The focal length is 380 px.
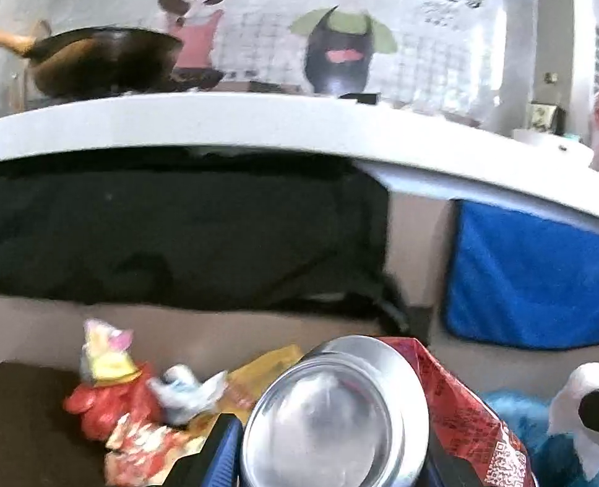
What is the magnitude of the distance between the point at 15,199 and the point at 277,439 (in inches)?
18.31

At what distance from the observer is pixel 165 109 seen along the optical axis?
350 mm

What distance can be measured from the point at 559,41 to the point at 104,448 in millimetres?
1242

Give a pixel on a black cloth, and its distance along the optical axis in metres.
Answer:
[148,239], 0.386 metres

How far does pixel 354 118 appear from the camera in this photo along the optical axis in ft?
1.17

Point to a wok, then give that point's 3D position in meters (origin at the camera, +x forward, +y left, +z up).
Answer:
[98, 59], at (0.533, 0.339, 0.332)

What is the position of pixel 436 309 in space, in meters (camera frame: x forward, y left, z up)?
(0.426, -0.163, -0.074)

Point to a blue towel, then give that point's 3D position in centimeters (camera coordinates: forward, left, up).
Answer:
(538, 288), at (40.7, -29.7, -4.4)

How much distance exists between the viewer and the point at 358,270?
1.310 ft

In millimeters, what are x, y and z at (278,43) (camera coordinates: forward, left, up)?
(875, 59, 516)

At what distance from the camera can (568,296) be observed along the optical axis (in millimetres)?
410

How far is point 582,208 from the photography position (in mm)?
373

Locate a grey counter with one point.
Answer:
(197, 127)

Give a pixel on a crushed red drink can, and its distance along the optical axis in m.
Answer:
(340, 455), 0.082 m

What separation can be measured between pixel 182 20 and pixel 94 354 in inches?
34.79

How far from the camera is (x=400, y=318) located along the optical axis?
407 mm

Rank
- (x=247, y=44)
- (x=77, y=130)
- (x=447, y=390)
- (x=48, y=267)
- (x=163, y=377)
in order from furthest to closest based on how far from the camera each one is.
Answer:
(x=247, y=44)
(x=163, y=377)
(x=48, y=267)
(x=77, y=130)
(x=447, y=390)

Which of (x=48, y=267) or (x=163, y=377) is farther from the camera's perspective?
(x=163, y=377)

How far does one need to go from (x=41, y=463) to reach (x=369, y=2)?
1.11 metres

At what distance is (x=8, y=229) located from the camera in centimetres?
38.3

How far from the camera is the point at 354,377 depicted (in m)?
0.10

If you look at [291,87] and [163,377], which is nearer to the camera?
[163,377]
